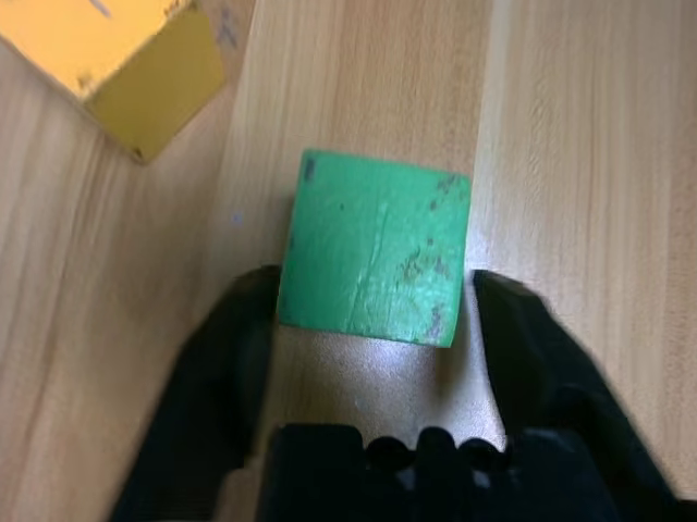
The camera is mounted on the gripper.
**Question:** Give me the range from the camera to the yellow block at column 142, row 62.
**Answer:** 10.2 cm.

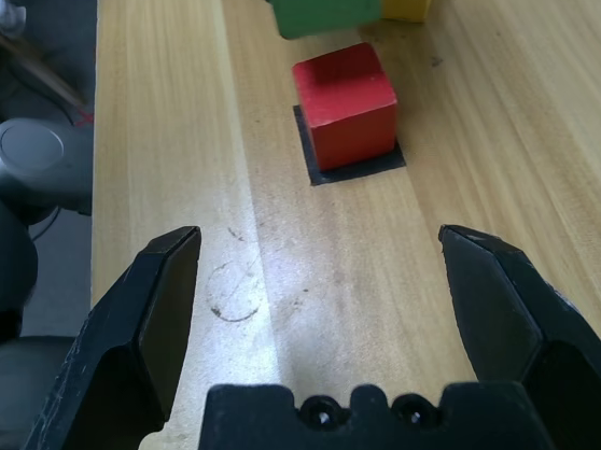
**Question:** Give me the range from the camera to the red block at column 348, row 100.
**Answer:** 18.8 cm.

